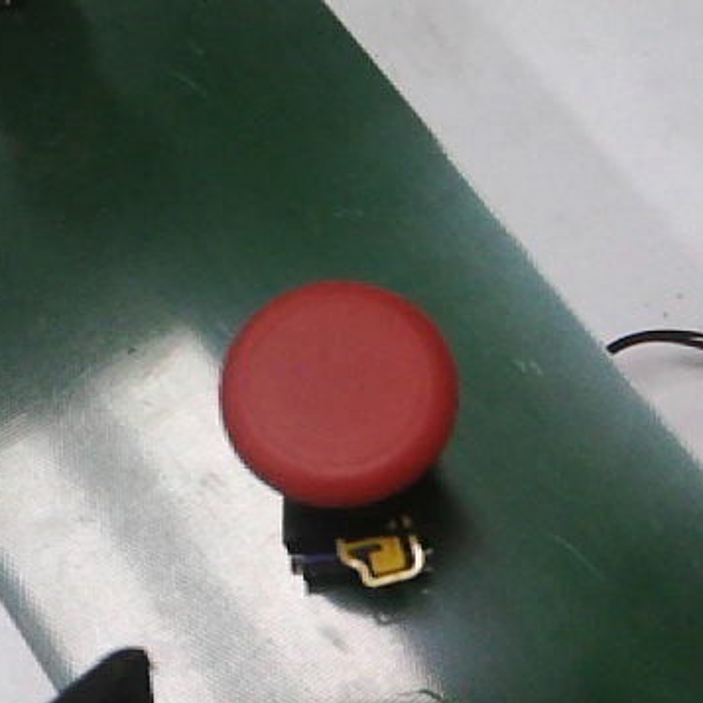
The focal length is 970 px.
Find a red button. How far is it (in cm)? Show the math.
Pixel: (339, 373)
Endpoints: (221, 393), (457, 393)
Apparent span = 457 - 221 = 236 px
Physical span ~ 3.9 cm
Distance from the camera = focal length * physical span / apparent span = 970 * 3.9 / 236 = 16.0 cm
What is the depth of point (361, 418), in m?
0.159
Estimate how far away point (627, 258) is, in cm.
31.5
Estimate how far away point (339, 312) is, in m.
0.165
